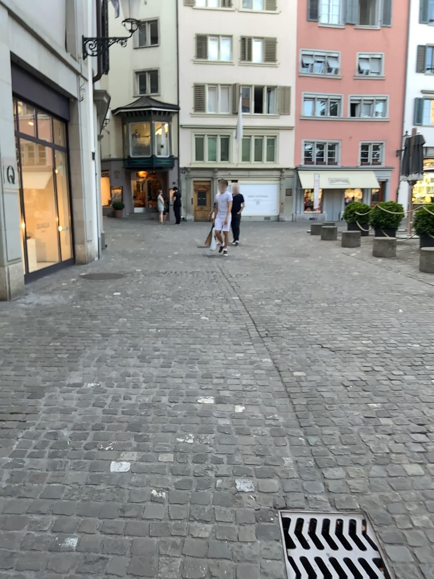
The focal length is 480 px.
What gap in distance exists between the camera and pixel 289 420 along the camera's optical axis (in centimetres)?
293

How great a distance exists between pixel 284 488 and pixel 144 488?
65 cm

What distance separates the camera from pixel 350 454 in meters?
2.55

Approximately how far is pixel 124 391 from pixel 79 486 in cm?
110

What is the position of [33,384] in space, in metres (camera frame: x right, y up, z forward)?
(-1.27, -0.71, 3.37)

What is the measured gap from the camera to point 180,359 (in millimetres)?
3965

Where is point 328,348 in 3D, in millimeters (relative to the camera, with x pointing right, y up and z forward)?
(981, -572, 4258)

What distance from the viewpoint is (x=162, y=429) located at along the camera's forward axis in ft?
9.09

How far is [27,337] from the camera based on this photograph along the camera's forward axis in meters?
4.42

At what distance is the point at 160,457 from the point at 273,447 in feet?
2.00

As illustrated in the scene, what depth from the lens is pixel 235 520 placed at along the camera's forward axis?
2037 mm

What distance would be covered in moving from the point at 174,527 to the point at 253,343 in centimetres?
251

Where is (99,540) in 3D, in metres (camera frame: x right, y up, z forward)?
(-0.45, -1.00, 1.88)

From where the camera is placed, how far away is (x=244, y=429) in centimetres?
281

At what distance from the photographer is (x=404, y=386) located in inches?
133

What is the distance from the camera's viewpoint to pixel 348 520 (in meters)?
2.08

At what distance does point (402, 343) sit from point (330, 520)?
258 centimetres
